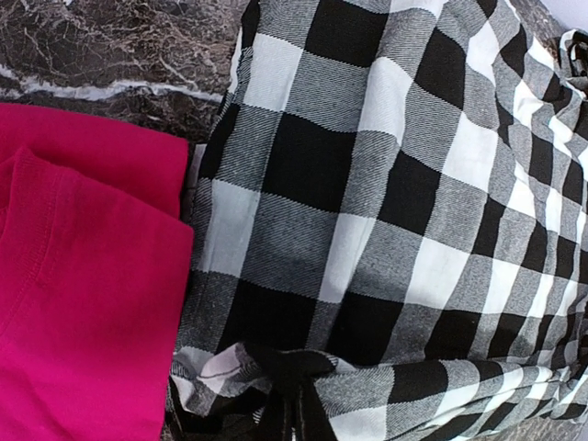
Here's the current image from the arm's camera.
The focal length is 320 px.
Are the camera and the surface at (137,341) separated by more than 4.5 centimetres?
[A] No [B] Yes
-> [B] Yes
Would the surface at (394,175) be farther from the viewpoint than the surface at (69,389)?
[A] Yes [B] No
-> [A] Yes
Find the distance between the surface at (263,178) and the camera.
[A] 9.7 centimetres [B] 13.7 centimetres
-> [B] 13.7 centimetres
Estimate the distance that separates the surface at (424,55) and the surface at (394,175).
[A] 7.1 centimetres [B] 10.9 centimetres
-> [A] 7.1 centimetres
Work out how far the surface at (263,178) is from the surface at (245,161). Measure in centimeters.
-> 1.1 centimetres
